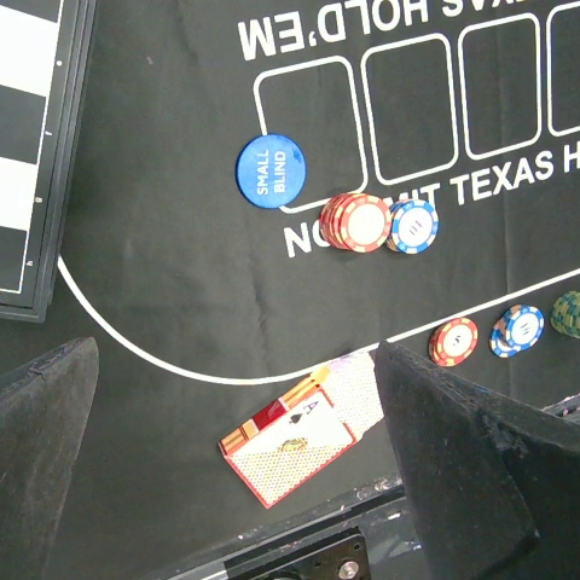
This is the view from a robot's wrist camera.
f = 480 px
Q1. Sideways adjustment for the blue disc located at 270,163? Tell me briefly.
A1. Just about 21 mm to the right.

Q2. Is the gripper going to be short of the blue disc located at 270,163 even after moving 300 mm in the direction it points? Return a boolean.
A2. false

